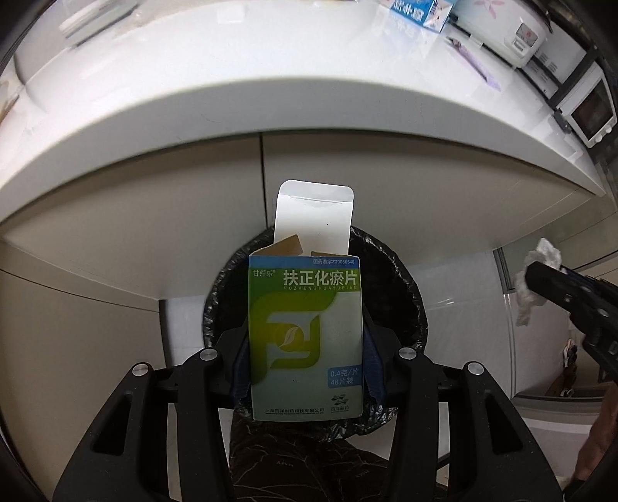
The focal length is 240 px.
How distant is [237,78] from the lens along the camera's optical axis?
3.46 inches

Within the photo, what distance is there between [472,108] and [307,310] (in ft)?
0.554

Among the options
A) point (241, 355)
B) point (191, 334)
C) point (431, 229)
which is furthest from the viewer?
point (191, 334)

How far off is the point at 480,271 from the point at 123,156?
4.654 ft

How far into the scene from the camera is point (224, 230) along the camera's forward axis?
293 mm

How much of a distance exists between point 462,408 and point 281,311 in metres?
0.078

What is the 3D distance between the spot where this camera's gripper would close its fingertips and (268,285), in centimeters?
4.4

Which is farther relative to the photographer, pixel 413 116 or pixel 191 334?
pixel 191 334

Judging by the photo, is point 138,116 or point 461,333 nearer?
point 138,116

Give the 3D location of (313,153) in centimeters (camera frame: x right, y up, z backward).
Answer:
(0.5, 8.1, -18.0)

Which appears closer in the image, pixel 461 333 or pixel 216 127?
pixel 216 127

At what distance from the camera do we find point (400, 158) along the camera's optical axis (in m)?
0.198

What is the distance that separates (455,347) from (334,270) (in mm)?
1149

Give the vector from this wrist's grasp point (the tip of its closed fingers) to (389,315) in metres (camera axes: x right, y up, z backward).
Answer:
(0.126, -0.059, -0.207)

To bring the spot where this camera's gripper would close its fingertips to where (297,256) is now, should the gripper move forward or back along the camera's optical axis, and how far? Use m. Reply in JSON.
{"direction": "back", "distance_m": 0.030}

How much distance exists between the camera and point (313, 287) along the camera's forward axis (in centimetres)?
9.7

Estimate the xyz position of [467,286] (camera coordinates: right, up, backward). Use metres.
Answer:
(0.815, -0.164, -1.001)

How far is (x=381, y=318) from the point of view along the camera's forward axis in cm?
35.7

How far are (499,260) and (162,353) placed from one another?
1.701m

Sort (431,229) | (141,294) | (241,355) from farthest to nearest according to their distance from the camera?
1. (141,294)
2. (431,229)
3. (241,355)

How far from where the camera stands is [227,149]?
157 mm

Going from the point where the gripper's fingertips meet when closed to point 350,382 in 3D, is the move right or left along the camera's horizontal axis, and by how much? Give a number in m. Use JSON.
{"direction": "right", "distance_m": 0.019}

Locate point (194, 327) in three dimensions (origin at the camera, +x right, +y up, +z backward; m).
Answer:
(-0.417, -0.273, -0.791)

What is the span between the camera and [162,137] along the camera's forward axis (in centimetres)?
10.6

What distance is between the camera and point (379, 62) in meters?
0.108

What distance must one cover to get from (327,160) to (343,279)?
5.04 inches

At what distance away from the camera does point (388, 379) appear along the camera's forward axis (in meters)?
0.068
